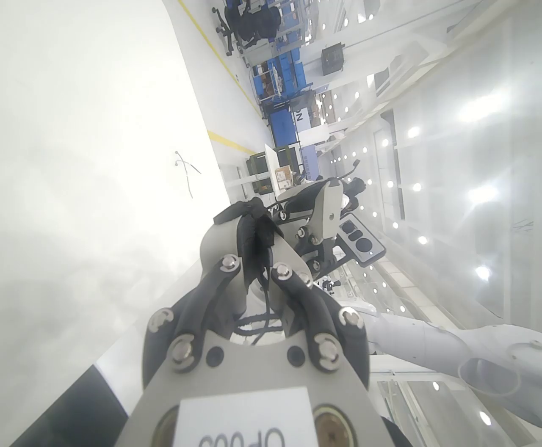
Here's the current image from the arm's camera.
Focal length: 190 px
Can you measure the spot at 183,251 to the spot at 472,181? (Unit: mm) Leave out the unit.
5512
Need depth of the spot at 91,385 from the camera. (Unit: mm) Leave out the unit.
414
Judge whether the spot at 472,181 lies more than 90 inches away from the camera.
Yep
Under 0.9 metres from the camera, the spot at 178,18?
Nope
